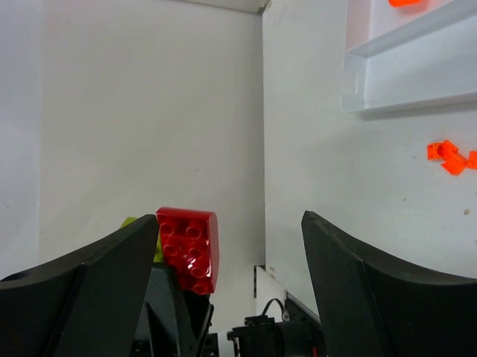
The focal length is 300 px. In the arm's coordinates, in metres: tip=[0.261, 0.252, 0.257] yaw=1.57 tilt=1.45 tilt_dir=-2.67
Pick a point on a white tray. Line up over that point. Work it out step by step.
White tray: pixel (411, 55)
Spot straight below the gripper: right of the image
Error right in the image ≈ -0.082 m
Error up in the image ≈ 0.185 m
Image right, in the arm's axes = (cos(yaw), sin(yaw)) = (cos(1.57), sin(1.57)) = (0.001, 1.000)
Image up, in the arm's axes = (-sin(yaw), cos(yaw)) = (-1.000, 0.001)
Move = error right × image right + error up × image up = -0.082 × (0.001, 1.000) + 0.185 × (-1.000, 0.001) = (-0.185, -0.082) m
Goal = tip + move = (0.261, 0.252) + (-0.185, -0.082) = (0.076, 0.170) m
Distance to move = √((-0.185)² + (-0.082)²) = 0.202 m
Already lined up (within 0.02 m)? 0.202 ≥ 0.02, so no
